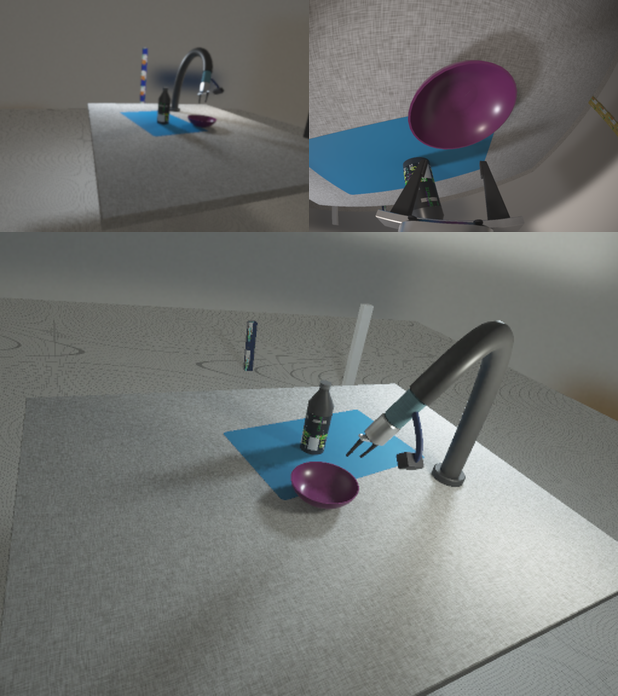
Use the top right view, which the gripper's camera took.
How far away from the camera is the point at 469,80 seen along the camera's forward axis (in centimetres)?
21.6

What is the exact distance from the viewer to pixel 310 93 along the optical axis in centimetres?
13.0

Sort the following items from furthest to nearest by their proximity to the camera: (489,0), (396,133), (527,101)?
(527,101) → (396,133) → (489,0)

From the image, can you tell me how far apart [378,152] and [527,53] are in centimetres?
34.5

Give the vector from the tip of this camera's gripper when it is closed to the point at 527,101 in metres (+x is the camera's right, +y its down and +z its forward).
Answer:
(0.154, -0.073, 0.186)

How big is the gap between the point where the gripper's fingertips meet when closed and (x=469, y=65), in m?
0.12

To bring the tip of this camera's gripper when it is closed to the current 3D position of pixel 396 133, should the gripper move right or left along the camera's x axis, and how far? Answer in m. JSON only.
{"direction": "left", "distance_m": 0.112}

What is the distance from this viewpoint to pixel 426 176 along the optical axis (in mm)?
292

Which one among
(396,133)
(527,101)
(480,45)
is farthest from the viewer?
(527,101)

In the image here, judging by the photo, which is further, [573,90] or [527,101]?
[573,90]

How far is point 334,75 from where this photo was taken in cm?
13.5

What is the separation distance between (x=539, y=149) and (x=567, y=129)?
17.1 centimetres

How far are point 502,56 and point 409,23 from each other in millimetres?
142

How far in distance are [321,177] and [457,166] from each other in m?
0.43

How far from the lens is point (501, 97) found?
0.23m

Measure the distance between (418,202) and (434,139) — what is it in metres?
0.14

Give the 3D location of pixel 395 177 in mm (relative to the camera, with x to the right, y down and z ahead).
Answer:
(-193, 177, 363)

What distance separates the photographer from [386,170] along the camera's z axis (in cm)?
32.1

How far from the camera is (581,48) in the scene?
0.24 meters

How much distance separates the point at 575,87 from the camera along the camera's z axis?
1.148ft

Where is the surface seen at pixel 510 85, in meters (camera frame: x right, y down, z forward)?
(0.068, -0.044, 0.202)

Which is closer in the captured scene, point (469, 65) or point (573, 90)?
point (469, 65)

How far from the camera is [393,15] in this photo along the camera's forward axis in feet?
0.40

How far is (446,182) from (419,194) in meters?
0.25

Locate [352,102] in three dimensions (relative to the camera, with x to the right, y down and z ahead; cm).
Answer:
(-16.3, -2.0, 17.3)
